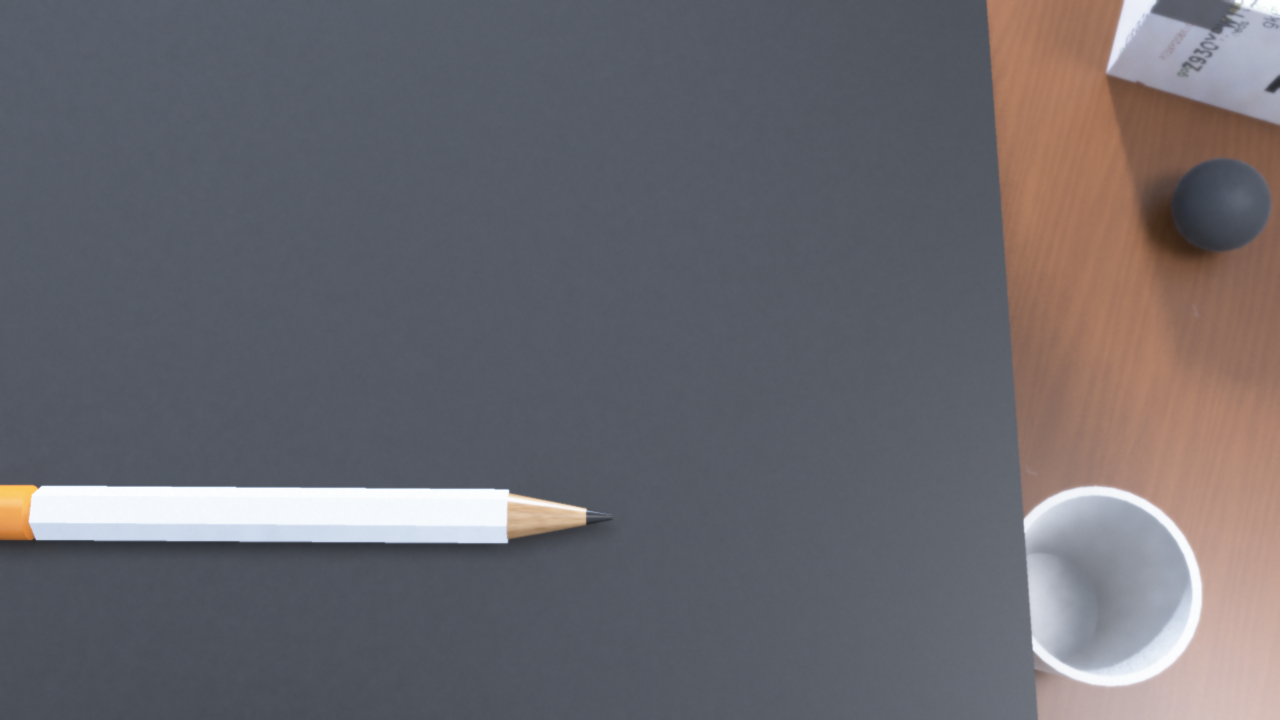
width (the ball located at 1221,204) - 4 cm.
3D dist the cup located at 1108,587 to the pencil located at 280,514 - 46 cm.
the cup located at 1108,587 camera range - 60 cm.
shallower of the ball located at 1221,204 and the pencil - The pencil.
